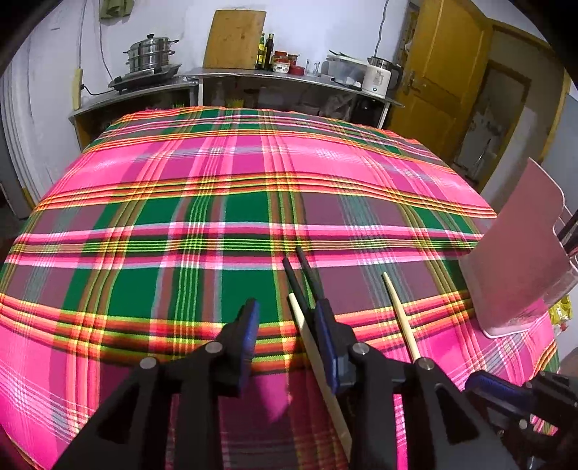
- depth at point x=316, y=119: 0.380 m
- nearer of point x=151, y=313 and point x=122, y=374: point x=122, y=374
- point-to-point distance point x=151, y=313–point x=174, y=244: 0.053 m
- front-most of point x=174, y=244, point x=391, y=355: point x=391, y=355
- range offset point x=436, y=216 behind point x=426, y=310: 0.087 m
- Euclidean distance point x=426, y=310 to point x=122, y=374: 0.205 m
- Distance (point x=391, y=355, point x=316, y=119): 0.413 m
